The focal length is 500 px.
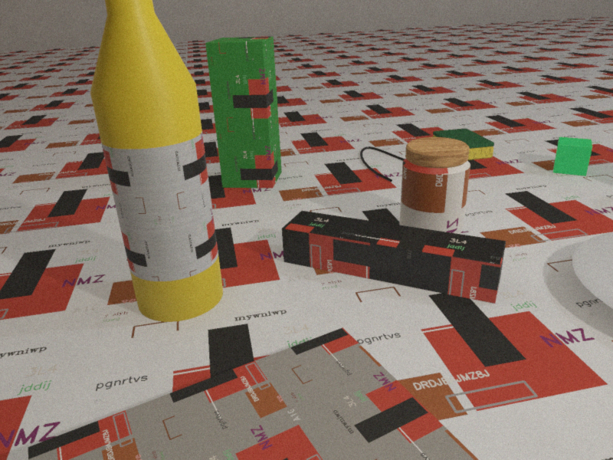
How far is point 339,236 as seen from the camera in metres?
0.46

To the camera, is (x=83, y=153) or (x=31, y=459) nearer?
(x=31, y=459)

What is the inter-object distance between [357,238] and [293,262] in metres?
0.07

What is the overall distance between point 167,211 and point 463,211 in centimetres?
31.0

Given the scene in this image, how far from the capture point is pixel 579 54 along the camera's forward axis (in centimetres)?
179.5

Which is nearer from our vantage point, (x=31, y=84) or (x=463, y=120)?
(x=463, y=120)

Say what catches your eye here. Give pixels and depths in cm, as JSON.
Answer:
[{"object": "box", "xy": [396, 254], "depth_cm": 44.3}, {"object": "jar", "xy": [434, 184], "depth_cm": 49.7}, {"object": "block", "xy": [572, 156], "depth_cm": 68.4}]

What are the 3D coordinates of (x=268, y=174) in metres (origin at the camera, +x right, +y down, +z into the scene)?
(-0.052, -0.076, 0.683)

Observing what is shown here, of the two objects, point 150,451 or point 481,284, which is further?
point 481,284

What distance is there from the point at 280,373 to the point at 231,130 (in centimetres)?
41.7

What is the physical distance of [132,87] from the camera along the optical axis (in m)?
0.34

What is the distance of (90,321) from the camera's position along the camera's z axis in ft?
1.39

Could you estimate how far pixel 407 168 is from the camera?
20.16 inches

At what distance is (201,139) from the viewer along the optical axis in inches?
15.28

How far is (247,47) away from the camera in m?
0.61

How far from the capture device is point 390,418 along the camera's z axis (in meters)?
0.29

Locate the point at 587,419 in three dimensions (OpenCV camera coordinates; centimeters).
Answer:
(17.5, 11.8, 30.9)

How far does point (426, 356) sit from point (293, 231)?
17.8 cm
